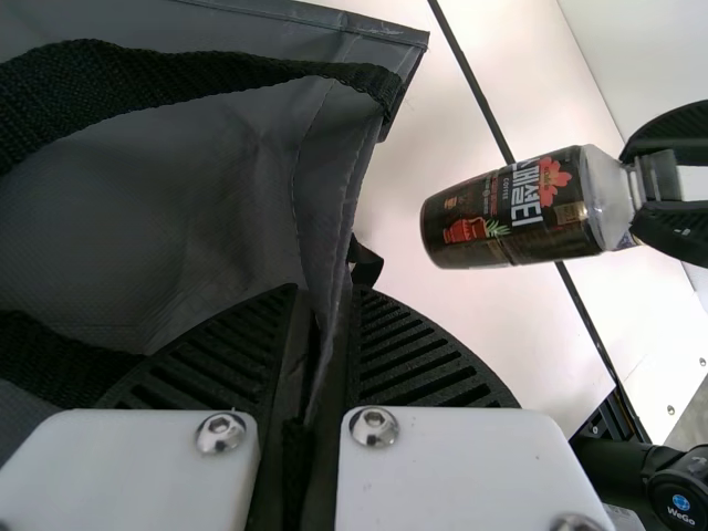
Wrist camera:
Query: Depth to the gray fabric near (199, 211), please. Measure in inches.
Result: About 9.9 in from the camera.
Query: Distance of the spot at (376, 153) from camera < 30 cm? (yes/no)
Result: no
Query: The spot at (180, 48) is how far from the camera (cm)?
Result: The depth is 26.7 cm.
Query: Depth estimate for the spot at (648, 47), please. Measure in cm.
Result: I'd estimate 65.8 cm.
